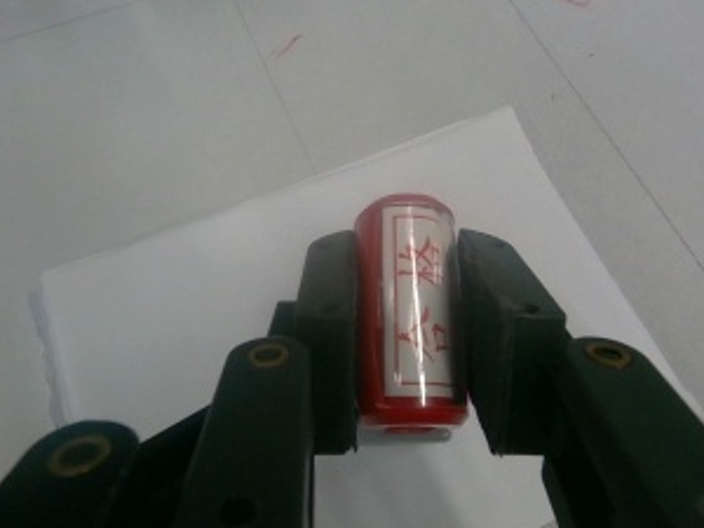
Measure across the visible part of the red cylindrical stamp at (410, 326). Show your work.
Real size ≈ 4.6 cm
Edge pixels: (405, 195), (414, 432)
Size in pixels = √((414 - 405)² + (432 - 195)²) = 237 px
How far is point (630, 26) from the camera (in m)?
0.179
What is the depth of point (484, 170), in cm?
15.5
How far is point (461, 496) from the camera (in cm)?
12.1
